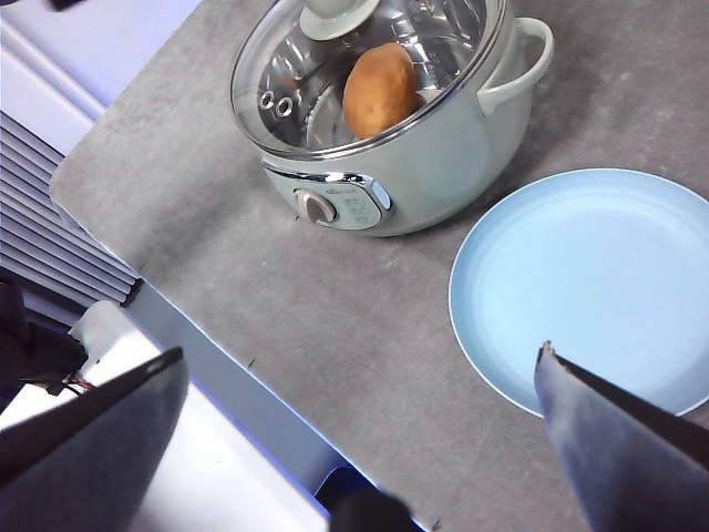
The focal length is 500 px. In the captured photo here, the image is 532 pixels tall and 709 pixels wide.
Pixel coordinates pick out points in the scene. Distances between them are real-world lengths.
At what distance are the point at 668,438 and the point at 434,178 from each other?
0.313 metres

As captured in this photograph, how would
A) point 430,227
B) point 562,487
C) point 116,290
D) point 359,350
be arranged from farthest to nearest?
1. point 116,290
2. point 430,227
3. point 359,350
4. point 562,487

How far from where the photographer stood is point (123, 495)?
10.1 cm

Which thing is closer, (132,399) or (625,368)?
(132,399)

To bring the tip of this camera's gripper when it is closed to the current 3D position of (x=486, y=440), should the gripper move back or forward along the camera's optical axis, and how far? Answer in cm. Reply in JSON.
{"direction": "forward", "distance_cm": 22.5}

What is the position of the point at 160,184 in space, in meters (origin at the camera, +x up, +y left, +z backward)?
(0.104, 0.265, -0.654)

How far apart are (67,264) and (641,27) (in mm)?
1554

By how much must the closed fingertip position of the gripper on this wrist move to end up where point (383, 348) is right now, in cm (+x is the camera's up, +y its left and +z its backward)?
(-4.6, -1.7, -29.1)

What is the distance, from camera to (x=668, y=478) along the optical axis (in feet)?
0.280

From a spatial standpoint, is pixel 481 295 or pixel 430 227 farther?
pixel 430 227

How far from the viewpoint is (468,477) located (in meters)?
0.353

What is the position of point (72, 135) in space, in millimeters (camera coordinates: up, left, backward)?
(353, 798, -1377)

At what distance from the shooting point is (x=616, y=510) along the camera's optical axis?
0.325 feet

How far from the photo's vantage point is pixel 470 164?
0.391m

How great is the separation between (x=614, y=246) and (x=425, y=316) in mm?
154

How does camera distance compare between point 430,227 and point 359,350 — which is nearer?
point 359,350

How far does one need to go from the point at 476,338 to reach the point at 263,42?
0.330m

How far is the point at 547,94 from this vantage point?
1.557 ft

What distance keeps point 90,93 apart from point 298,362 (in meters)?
1.224

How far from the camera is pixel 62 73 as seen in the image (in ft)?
4.141

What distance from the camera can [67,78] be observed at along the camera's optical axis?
1.275 m

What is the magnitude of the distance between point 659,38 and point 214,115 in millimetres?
519

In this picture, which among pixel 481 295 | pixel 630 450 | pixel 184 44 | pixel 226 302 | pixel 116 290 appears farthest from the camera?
pixel 116 290

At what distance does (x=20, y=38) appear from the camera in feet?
3.842

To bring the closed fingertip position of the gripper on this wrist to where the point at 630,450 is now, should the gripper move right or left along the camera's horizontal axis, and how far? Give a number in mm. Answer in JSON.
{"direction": "right", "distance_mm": 51}

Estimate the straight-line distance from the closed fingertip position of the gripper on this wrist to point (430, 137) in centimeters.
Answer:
25.5

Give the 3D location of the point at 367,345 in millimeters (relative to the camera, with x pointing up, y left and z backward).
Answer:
(-70, -3, -432)
